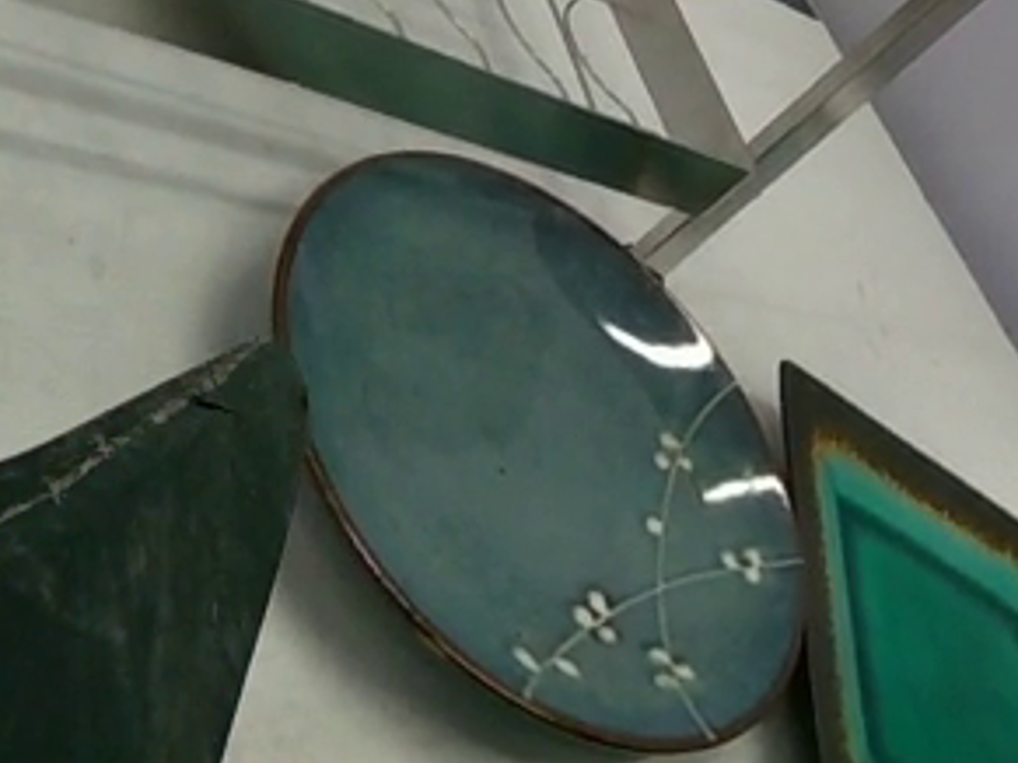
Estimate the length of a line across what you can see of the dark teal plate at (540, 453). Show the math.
Physical size ≈ 20.5 cm
Opposite edges: (319, 190), (758, 717)
Size in pixels = √((758 - 319)² + (717 - 190)²) = 686 px
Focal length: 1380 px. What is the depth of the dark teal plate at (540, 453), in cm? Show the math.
Depth = focal length × physical size / size in pixels = 1380 × 20.5 / 686 = 41.2 cm
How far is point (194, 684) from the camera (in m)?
0.121
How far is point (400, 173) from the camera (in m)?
0.447
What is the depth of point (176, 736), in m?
0.118
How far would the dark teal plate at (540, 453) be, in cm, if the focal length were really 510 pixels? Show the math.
Depth = focal length × physical size / size in pixels = 510 × 20.5 / 686 = 15.2 cm
